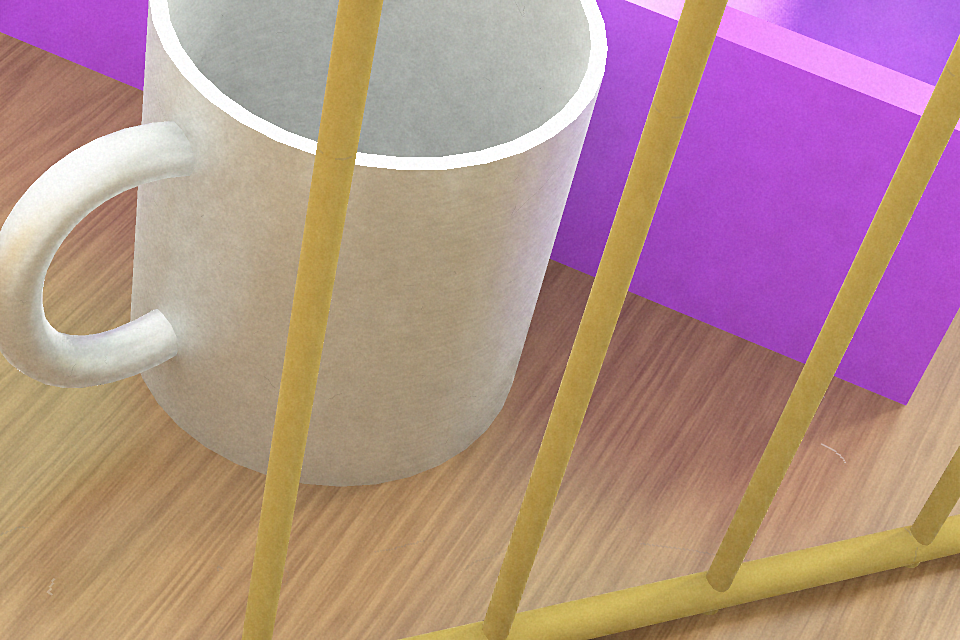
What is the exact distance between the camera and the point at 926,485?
40.0 centimetres

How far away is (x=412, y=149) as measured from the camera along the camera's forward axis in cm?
40.8

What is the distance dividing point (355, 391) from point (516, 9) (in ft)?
0.272

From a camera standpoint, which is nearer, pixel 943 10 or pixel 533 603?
pixel 533 603

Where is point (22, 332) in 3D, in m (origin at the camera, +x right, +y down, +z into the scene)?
(-0.080, 0.002, 0.327)

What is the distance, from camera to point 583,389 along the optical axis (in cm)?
29.0

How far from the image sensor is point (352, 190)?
311mm

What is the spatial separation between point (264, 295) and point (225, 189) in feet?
0.075

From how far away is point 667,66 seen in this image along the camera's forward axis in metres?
0.244

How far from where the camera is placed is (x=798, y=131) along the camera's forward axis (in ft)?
1.234

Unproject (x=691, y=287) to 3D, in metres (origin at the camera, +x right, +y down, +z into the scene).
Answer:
(0.047, -0.007, 0.415)

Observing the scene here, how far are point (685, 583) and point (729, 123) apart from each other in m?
0.094

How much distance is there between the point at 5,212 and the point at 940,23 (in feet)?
0.846

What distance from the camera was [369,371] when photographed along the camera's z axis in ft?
1.136

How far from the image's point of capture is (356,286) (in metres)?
0.329

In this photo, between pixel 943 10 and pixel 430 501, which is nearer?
pixel 430 501

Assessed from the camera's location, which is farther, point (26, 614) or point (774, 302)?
point (774, 302)
